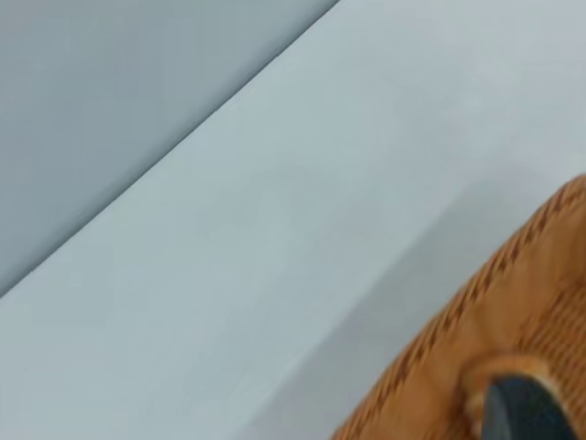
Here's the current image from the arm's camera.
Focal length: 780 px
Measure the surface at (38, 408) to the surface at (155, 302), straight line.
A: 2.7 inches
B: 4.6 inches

B

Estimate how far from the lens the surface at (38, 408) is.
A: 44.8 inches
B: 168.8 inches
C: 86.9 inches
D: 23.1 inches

D

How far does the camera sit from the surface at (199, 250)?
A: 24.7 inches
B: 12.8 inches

A

